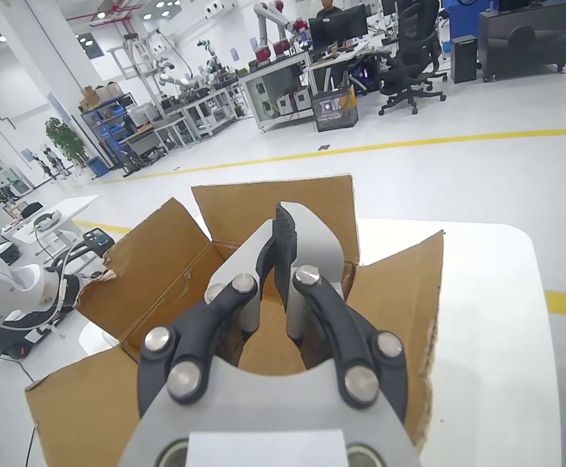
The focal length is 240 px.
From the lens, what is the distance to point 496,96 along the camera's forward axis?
220.4 cm

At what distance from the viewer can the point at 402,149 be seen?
202.7 centimetres

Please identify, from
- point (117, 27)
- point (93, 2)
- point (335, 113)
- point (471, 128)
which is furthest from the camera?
point (117, 27)

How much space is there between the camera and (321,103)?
2.838 metres

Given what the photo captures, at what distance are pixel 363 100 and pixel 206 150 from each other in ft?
9.090

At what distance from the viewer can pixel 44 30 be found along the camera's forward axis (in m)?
3.479

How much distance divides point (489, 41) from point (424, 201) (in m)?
2.457

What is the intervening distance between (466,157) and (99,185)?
20.176 feet

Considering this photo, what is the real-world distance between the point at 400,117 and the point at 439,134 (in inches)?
27.07

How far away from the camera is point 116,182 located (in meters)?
4.534

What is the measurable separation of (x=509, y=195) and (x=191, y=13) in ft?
23.927

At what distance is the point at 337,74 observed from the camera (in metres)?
2.907

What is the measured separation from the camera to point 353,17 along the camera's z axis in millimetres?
2802

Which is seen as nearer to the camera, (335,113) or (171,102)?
(335,113)

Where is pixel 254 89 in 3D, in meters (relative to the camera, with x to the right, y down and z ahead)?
(-0.456, -2.233, 3.500)

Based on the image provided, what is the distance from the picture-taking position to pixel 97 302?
340 millimetres

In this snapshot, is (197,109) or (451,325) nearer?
(451,325)

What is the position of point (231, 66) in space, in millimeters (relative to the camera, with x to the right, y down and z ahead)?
(-1287, -4103, 5477)

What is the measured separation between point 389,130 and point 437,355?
253.5cm

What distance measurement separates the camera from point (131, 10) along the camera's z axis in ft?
16.629

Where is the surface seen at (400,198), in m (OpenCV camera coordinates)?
(0.787, -0.234, 1.578)

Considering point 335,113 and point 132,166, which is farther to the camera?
point 132,166

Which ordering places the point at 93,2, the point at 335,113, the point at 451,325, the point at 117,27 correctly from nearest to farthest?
1. the point at 451,325
2. the point at 335,113
3. the point at 93,2
4. the point at 117,27
